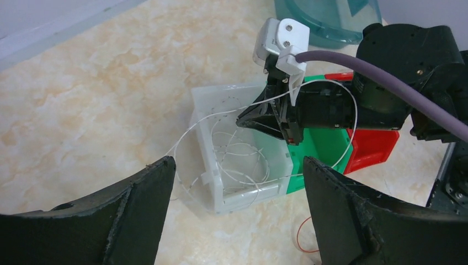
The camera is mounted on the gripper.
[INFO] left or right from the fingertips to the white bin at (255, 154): right
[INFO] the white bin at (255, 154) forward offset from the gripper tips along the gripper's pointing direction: 15.9 centimetres
